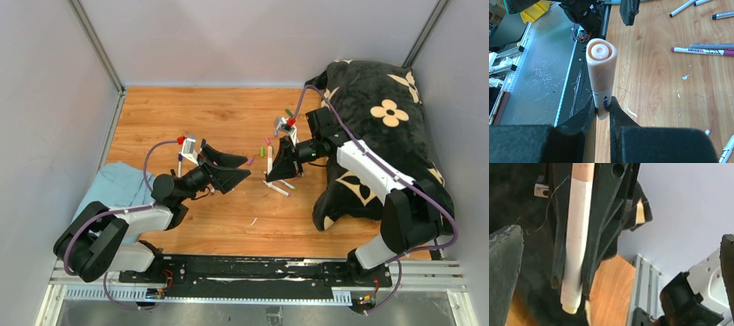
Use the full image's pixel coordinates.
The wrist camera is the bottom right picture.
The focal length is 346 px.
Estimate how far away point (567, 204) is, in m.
0.218
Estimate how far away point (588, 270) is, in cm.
21.3
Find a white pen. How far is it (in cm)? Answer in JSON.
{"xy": [573, 235], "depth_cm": 20.7}
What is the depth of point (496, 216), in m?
0.455
